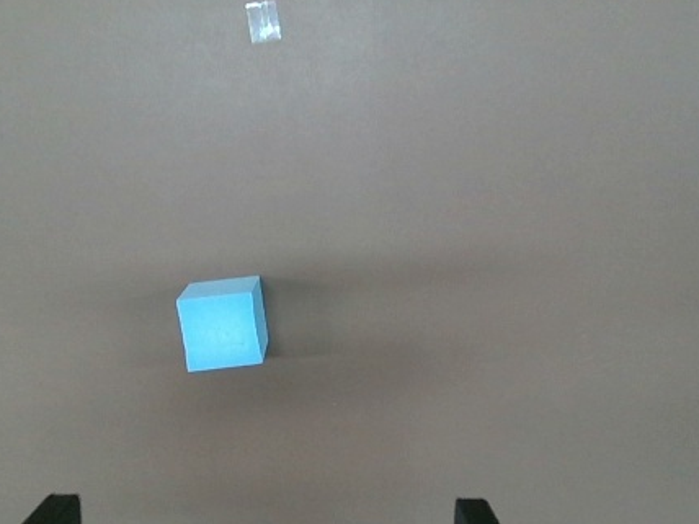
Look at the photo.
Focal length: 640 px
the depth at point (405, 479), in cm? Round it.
60cm
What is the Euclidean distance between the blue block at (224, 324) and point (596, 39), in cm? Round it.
37cm
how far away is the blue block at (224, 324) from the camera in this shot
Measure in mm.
491mm
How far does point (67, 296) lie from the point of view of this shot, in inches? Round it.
21in
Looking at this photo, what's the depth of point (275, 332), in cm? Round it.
56cm
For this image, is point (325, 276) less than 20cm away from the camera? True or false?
false
